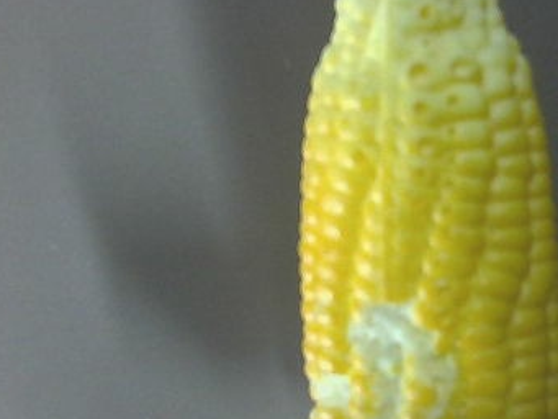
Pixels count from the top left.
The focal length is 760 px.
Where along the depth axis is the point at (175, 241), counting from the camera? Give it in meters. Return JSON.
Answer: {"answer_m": 0.164}
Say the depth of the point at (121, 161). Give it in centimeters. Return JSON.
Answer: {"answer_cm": 16.1}
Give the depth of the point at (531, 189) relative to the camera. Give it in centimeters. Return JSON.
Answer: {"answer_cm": 10.6}
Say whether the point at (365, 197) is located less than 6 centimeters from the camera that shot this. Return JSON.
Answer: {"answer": false}
